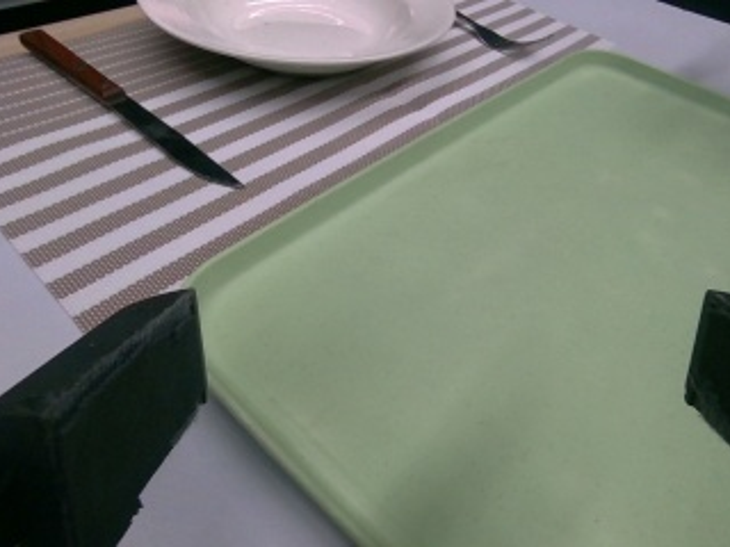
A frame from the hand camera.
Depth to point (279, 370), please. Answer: 188 millimeters.
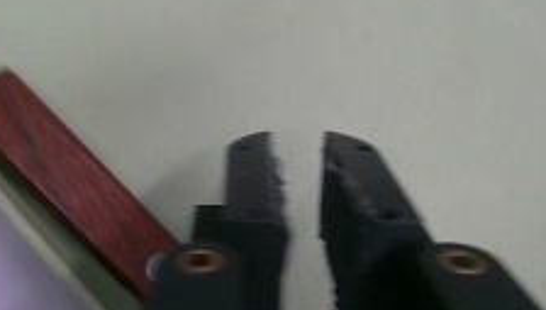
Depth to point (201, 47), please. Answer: 152 millimeters.
